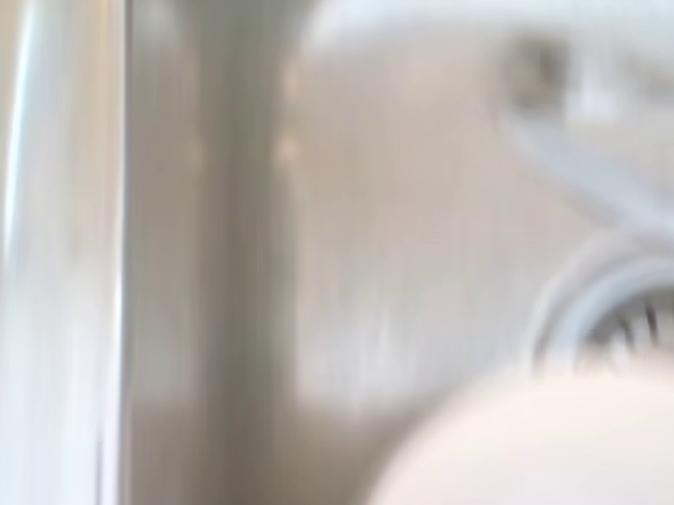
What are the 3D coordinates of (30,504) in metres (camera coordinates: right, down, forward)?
(-0.061, 0.050, 0.209)

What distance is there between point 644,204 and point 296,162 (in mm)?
138

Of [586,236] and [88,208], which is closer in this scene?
[88,208]

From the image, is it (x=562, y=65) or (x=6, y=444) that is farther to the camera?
(x=562, y=65)

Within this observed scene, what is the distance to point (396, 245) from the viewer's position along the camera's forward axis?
414 mm

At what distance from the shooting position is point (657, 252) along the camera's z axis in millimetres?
417

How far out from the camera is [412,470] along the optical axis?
1.045ft

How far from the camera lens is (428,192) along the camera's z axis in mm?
418

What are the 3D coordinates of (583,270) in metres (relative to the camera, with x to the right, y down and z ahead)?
(0.096, 0.007, 0.414)

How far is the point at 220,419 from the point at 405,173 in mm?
120

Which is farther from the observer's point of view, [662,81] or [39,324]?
[662,81]

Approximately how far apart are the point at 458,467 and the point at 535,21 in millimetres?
195

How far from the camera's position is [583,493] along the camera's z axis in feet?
1.072

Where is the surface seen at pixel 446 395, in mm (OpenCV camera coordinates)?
(42, 55, 406)

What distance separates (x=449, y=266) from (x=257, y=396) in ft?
0.297

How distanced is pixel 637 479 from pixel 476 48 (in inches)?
7.32

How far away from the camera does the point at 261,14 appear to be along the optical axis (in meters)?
0.422

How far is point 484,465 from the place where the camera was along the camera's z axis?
12.73 inches

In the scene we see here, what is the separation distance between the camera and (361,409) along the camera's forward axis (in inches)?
15.90

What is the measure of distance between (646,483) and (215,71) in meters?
0.222

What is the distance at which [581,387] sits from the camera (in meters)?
0.325
